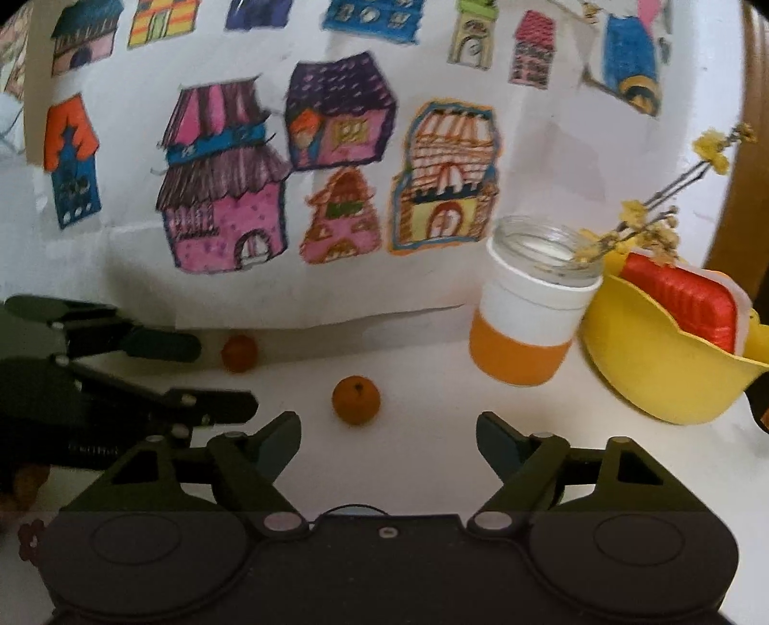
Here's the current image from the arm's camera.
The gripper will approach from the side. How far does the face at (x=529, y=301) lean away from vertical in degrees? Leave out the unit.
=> 6
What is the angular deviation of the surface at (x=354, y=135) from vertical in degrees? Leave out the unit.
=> 1
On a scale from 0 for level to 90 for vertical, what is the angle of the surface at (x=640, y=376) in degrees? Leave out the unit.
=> 70
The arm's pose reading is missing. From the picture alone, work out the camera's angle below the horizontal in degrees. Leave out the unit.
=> 34
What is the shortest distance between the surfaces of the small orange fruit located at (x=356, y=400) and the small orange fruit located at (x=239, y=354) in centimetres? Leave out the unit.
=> 6.2
